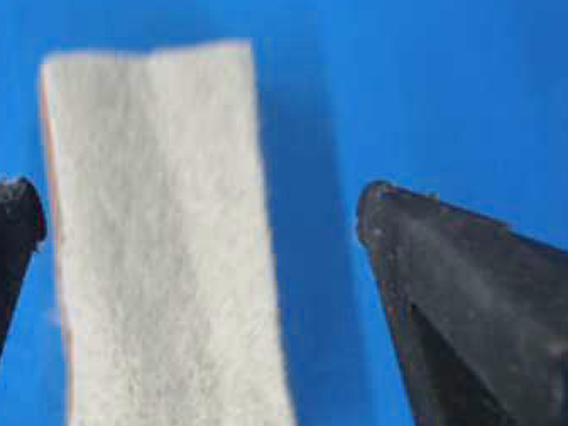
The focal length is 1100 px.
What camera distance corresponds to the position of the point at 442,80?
312mm

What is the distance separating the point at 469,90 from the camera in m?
0.312

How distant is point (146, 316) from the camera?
273 mm

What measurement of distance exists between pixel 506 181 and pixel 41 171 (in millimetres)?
127

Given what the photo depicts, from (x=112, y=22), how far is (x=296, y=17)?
0.172 ft

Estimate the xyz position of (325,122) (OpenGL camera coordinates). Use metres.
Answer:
(0.011, 0.025, -0.305)

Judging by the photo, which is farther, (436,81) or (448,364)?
(436,81)

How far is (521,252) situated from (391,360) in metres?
0.190

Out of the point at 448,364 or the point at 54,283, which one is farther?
the point at 54,283

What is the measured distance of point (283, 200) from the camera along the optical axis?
29.8cm

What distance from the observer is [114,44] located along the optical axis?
0.304 m

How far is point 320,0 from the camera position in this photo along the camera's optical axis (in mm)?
314

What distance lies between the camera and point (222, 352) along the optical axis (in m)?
0.275

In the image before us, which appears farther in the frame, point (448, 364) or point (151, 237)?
point (151, 237)

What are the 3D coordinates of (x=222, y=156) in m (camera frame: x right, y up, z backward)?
(-0.016, 0.015, -0.288)

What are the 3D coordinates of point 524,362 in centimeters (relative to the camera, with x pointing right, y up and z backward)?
(1.9, -1.2, -9.1)

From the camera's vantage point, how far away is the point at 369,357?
0.956ft

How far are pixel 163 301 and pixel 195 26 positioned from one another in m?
0.082

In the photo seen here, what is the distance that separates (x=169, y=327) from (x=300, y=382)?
3.9cm

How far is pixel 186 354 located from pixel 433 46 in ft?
0.373

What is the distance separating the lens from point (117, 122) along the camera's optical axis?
0.283 meters
